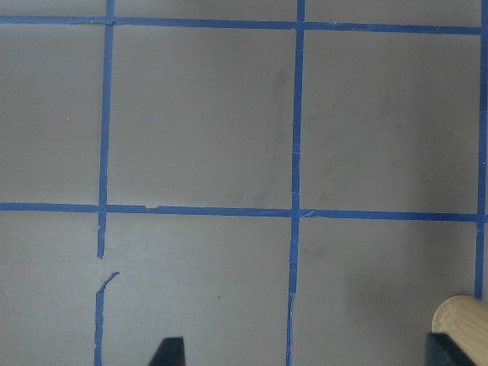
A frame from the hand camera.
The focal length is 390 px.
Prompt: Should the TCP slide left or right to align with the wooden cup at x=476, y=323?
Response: Right

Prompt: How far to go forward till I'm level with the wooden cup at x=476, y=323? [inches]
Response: 9.9 in

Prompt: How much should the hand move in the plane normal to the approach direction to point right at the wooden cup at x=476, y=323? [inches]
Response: Right by 8.1 in, down by 3.9 in

